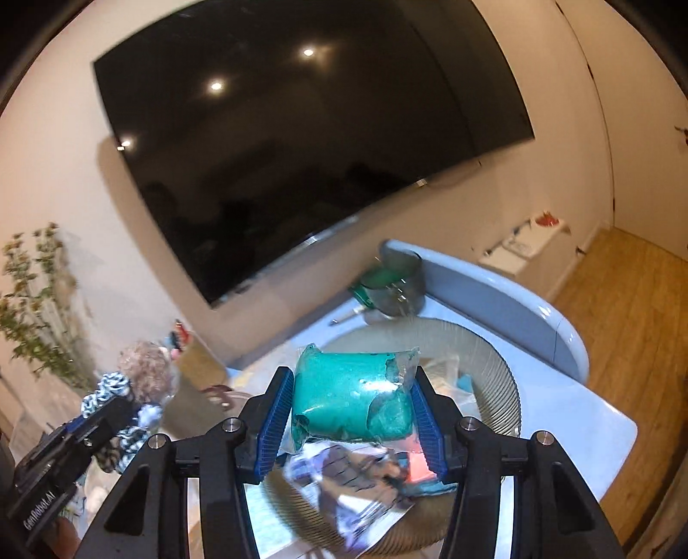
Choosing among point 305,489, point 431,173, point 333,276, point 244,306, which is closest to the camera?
point 305,489

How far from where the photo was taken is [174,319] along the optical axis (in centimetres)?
46.5

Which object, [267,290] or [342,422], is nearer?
[342,422]

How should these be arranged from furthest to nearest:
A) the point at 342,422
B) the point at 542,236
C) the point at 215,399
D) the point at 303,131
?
1. the point at 542,236
2. the point at 303,131
3. the point at 215,399
4. the point at 342,422

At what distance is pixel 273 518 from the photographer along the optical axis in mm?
190

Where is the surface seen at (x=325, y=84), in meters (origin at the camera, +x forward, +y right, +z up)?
(0.325, -0.035, 0.363)

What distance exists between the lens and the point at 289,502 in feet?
0.68

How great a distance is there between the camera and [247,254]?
0.39m

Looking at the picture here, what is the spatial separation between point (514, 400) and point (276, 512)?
248 mm

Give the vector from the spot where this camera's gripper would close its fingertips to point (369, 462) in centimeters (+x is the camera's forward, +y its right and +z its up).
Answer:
(7.0, 1.8, -10.0)

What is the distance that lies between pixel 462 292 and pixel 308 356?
0.32 m

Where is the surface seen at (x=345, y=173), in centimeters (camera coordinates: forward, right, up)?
(40.1, -0.2, 21.6)

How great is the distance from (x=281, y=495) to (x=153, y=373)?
18.4 cm

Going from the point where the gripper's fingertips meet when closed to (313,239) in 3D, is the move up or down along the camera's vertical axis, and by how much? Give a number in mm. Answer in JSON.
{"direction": "up", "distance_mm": 143}

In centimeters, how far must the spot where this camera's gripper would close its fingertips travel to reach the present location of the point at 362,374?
2.8

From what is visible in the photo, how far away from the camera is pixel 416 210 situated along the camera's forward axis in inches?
23.70

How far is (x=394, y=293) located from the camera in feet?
1.28

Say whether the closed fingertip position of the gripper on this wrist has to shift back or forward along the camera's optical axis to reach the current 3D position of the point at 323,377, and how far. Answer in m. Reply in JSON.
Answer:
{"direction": "back", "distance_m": 0.025}

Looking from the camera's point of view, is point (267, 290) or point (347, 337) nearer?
point (347, 337)

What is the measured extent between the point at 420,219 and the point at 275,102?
0.43 m

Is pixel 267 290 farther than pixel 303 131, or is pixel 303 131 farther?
pixel 267 290

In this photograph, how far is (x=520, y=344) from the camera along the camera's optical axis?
0.30 m

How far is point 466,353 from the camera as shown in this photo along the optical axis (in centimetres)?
27.8

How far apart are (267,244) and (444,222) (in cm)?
47.9

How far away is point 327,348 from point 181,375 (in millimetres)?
190

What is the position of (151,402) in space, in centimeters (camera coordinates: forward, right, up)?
(12.2, -12.1, -6.0)

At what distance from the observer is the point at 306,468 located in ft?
0.62
